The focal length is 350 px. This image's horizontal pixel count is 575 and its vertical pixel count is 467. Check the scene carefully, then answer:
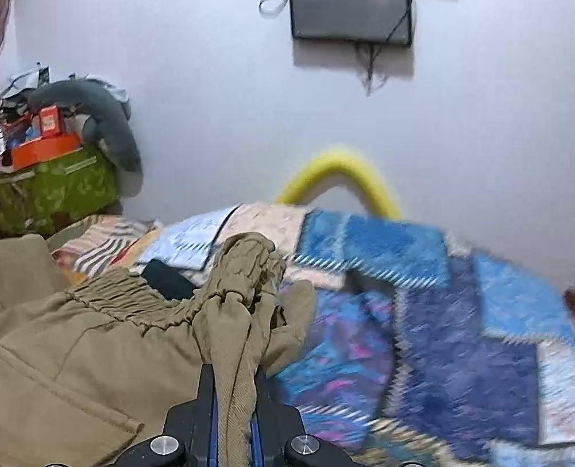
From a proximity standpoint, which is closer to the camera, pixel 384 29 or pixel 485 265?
pixel 485 265

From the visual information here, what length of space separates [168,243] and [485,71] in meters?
1.182

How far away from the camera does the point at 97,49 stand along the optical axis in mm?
1314

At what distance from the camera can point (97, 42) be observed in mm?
1297

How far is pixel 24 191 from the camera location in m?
1.140

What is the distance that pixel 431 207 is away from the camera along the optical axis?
1287 millimetres

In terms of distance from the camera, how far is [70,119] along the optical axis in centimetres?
123.1

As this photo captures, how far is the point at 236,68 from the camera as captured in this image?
1252 millimetres

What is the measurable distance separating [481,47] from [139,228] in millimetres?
1262

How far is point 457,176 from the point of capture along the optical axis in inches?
47.62

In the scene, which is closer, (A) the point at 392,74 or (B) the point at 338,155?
(A) the point at 392,74

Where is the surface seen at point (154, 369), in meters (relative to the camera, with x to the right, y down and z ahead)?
(-0.060, 0.062, 0.146)

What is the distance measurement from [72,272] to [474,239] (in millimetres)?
1355

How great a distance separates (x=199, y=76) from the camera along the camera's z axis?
1294mm

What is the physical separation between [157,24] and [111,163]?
68.5cm

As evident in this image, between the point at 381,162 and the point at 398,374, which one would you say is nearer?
the point at 398,374

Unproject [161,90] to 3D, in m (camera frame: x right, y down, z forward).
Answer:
(-0.500, -0.622, 1.350)

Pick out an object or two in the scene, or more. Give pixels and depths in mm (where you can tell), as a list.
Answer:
- patchwork quilt (467, 323): 430 mm
- gathered waistband (146, 305)
